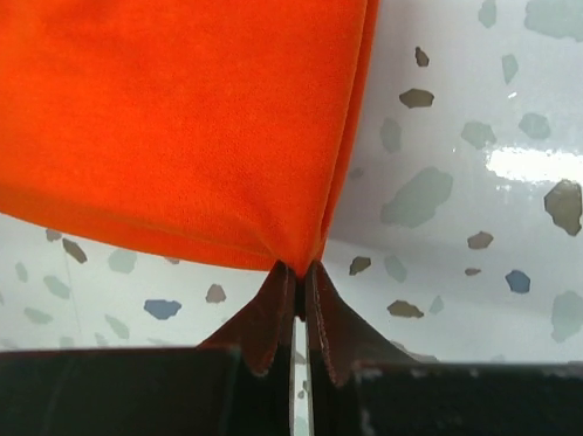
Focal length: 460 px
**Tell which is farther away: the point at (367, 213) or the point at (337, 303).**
point at (367, 213)

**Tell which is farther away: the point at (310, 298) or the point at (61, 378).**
point at (310, 298)

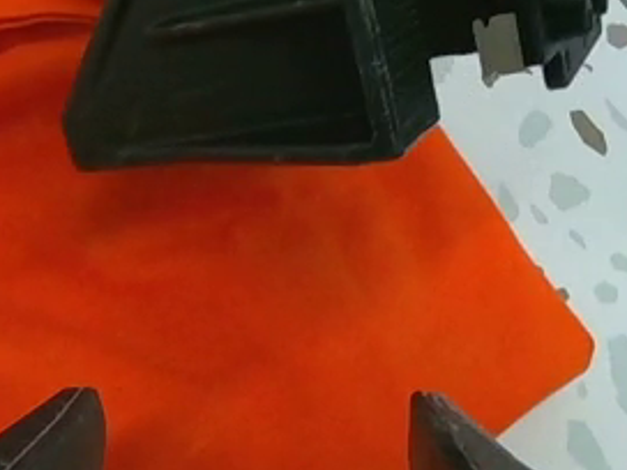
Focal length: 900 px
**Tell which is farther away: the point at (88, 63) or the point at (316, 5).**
point at (88, 63)

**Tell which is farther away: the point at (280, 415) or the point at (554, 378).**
point at (554, 378)

